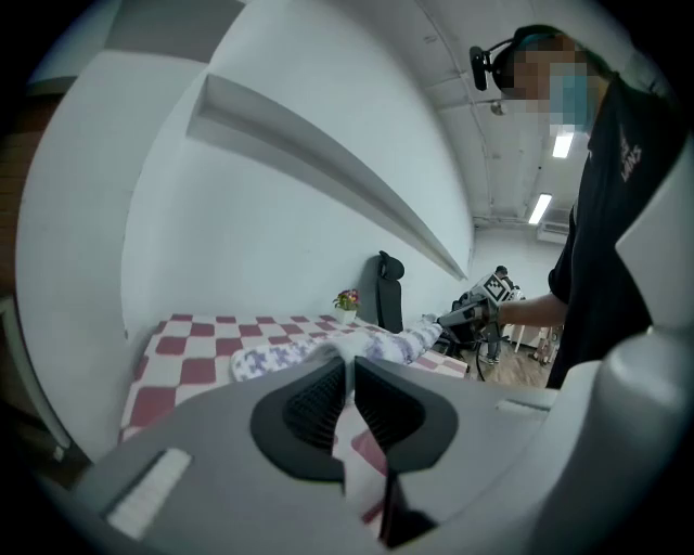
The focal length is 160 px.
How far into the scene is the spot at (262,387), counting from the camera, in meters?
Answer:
0.064 m
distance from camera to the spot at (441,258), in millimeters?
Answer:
2180 mm
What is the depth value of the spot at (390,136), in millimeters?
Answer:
769 mm
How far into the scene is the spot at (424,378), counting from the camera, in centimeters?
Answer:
7.1 cm
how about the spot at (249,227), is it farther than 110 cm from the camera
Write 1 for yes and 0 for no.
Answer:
0
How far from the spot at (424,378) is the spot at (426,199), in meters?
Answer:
1.467 m
